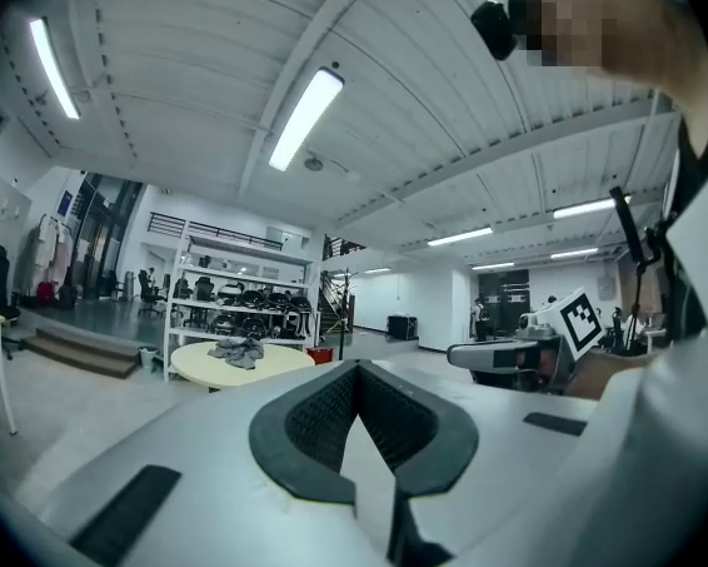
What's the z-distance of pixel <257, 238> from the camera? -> approx. 7097 millimeters
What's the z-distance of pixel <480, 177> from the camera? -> approx. 1918 millimeters
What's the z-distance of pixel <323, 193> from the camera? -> approx. 2738 millimeters
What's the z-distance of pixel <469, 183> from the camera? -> approx. 2088 millimeters
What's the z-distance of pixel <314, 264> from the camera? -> approx. 3099 millimeters
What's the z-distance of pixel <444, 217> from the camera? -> approx. 3085 millimeters
